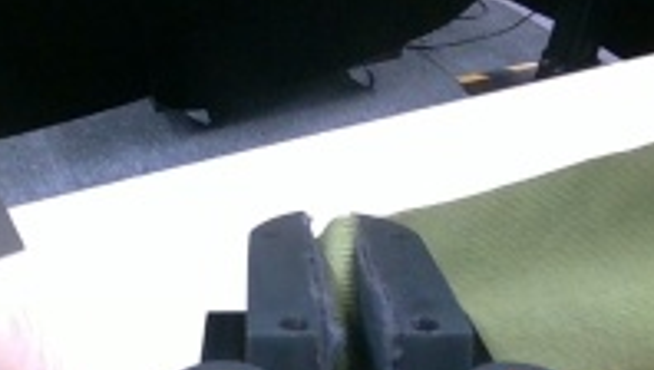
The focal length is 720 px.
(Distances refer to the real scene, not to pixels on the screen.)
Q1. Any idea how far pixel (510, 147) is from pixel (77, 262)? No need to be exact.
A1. I get 25 centimetres.

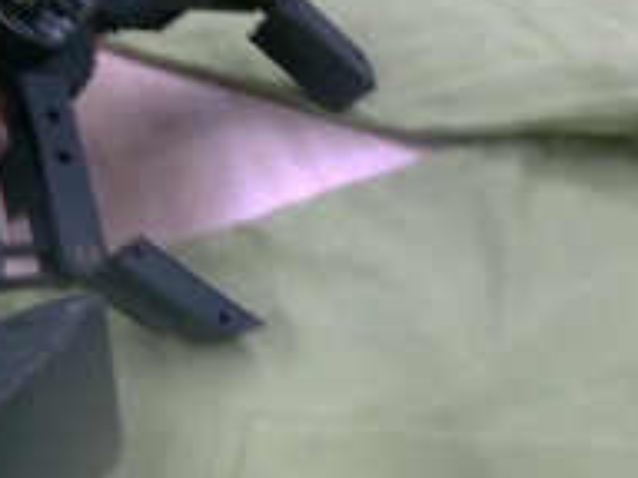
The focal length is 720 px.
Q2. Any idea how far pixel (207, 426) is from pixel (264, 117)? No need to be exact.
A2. I get 12 centimetres.

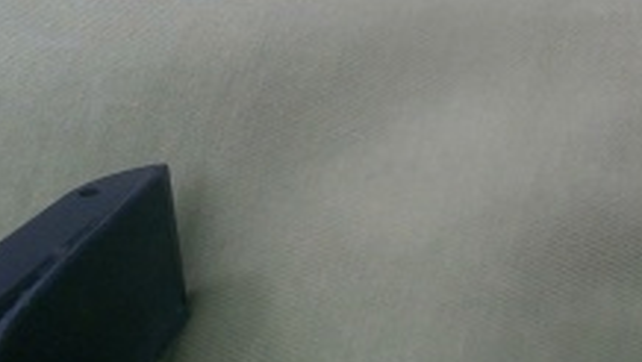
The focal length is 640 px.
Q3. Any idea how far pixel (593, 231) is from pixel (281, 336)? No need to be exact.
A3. I get 5 centimetres.

